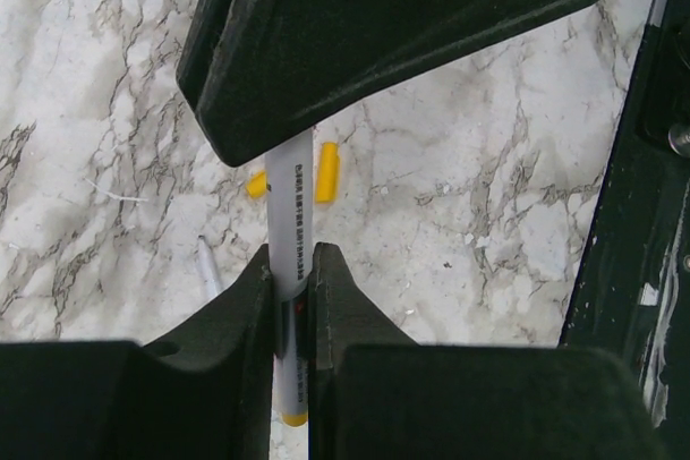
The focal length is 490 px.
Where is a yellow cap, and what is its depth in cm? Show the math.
Position in the image: (325, 190)
Edges: (324, 201), (330, 143)
Size in the image = √((330 - 324)² + (201 - 143)²) = 58 px
Real size ≈ 4.0 cm
Distance = focal length × real size / size in the image = 490 × 4.0 / 58 = 33.8 cm
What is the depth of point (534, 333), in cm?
33.1
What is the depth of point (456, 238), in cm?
33.9
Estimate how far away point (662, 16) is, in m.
0.417
